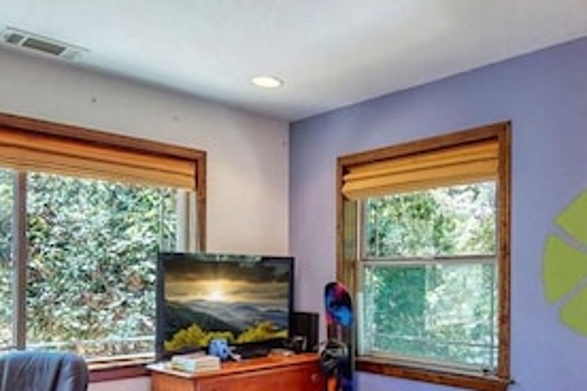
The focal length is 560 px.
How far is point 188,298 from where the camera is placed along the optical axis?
10.4 ft

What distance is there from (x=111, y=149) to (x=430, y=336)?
2041 mm

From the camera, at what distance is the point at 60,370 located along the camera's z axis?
2353 millimetres

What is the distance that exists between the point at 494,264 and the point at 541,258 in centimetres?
29

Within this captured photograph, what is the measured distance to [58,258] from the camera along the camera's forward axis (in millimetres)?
3047

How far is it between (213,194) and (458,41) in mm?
1712

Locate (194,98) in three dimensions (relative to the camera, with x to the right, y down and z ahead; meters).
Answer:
(-0.58, -0.55, 3.57)

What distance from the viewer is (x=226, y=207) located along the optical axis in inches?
143

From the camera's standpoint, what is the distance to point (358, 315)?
3.38m

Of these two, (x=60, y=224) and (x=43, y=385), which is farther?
(x=60, y=224)

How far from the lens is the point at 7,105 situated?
2.92 meters

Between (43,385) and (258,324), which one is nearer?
(43,385)

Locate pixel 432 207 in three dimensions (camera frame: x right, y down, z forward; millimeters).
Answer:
(799, 82, 3137)

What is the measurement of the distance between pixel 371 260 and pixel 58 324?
1.79 metres

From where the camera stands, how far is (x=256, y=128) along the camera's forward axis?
12.6ft

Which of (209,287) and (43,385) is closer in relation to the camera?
(43,385)

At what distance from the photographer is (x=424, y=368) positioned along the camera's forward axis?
9.61 ft

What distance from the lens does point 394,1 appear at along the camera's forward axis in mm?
2296

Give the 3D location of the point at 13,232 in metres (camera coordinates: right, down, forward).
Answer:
(-1.39, 0.21, 2.94)

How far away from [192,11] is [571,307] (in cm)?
205

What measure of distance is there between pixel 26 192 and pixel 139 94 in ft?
2.68
